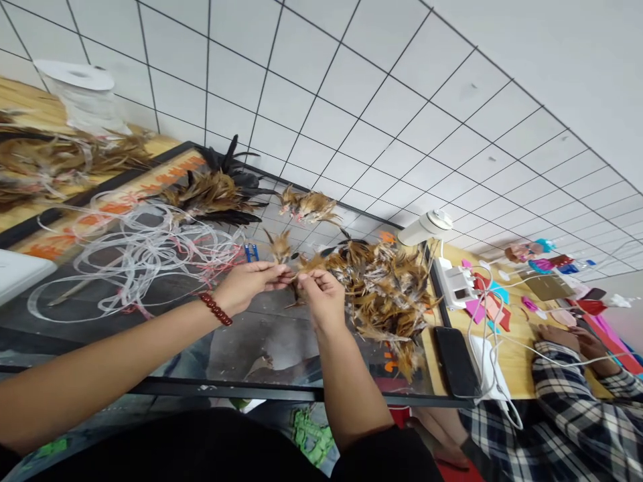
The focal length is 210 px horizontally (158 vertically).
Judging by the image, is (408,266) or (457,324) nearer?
(408,266)

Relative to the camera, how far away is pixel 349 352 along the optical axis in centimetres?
29.2

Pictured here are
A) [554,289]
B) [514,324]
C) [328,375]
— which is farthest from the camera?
[554,289]

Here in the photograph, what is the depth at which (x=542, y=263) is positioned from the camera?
0.73 metres

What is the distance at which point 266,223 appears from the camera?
843 mm

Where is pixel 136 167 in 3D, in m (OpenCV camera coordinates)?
(-0.349, -0.184, 0.438)

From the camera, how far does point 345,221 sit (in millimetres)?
758

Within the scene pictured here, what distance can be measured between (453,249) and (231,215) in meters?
0.85

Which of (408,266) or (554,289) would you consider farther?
(554,289)

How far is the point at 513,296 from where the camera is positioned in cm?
76.0

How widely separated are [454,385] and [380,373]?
0.16m

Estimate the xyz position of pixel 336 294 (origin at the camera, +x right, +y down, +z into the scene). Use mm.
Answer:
(24, 109, 323)

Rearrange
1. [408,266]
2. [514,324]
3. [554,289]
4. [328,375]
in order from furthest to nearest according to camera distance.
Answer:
[554,289]
[514,324]
[408,266]
[328,375]

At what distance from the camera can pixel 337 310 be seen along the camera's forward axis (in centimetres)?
30.9

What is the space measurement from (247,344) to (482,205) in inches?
47.34

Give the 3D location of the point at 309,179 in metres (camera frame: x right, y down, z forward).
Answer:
(-0.032, -0.233, 0.614)

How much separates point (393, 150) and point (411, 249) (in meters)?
0.39

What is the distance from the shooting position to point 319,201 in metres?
0.56

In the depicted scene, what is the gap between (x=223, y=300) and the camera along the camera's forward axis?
0.904ft

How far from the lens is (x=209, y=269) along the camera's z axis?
36.6 cm

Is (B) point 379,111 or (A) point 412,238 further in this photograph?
(A) point 412,238

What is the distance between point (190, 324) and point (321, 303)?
6.26 inches

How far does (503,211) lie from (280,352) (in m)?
1.17
